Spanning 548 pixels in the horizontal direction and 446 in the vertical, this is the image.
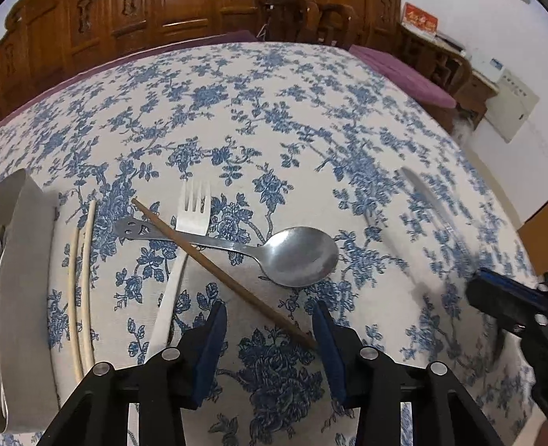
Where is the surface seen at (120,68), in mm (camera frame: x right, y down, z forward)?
(-318, -341, 360)

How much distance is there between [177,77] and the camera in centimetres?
31.0

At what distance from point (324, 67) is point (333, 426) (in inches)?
19.83

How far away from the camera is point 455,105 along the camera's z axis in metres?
0.754

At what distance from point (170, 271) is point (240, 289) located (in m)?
0.049

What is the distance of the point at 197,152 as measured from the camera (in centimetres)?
21.0

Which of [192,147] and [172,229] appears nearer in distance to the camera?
[172,229]

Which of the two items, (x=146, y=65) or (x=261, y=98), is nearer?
(x=261, y=98)

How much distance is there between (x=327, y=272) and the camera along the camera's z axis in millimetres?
143

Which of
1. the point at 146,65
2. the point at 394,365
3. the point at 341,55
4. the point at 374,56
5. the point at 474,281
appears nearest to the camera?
the point at 394,365

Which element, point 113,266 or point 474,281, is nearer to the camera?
point 474,281

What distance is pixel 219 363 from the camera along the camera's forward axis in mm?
119

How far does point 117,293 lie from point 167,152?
13.5cm

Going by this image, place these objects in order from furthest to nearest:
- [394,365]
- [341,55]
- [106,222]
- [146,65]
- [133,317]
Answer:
[341,55] → [146,65] → [106,222] → [133,317] → [394,365]

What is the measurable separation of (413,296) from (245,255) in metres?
0.128

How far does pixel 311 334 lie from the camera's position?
0.441 feet

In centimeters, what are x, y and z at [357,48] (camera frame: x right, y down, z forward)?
(40.4, -86.1, 90.4)

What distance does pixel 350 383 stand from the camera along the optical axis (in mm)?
62

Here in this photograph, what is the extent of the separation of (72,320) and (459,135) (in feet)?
6.006

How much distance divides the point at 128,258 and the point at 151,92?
0.870ft

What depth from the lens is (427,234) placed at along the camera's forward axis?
7.42 inches

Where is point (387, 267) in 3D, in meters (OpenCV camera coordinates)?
(0.086, 0.031, 0.166)

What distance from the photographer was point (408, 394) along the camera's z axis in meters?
0.056
